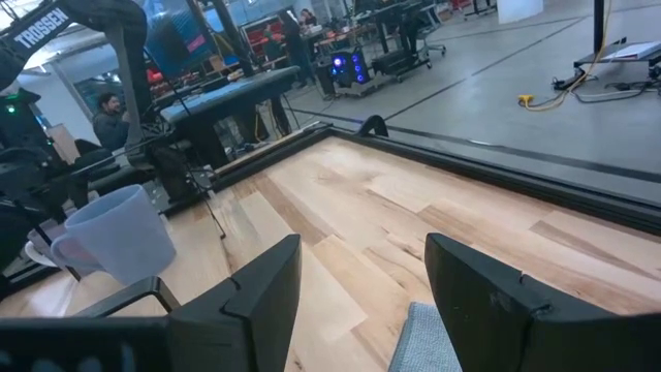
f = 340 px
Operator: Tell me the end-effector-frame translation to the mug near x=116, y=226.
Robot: Left 9.9 inches, then down 4.6 inches, then forward 9.3 inches.
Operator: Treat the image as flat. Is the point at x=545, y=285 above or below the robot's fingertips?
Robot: Below.
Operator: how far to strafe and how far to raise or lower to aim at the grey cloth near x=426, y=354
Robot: Right 2.2 inches, then down 5.4 inches.
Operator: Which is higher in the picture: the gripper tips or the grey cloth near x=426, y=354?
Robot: The gripper tips.
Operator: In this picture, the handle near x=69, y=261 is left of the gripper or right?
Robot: Left.
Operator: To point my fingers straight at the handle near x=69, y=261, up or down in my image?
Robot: Down.
